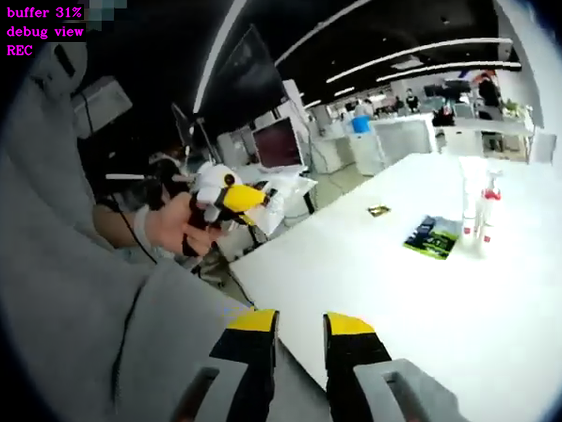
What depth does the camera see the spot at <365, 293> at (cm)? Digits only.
31.8
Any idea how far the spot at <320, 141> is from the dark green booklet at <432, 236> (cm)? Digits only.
358.9
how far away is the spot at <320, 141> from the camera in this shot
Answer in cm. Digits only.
364.0
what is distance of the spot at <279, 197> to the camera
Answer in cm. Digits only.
18.7
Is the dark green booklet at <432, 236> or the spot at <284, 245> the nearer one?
dark green booklet at <432, 236>
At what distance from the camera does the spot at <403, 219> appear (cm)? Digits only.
46.7
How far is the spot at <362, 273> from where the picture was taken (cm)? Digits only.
36.7
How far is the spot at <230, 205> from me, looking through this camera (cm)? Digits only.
21.5
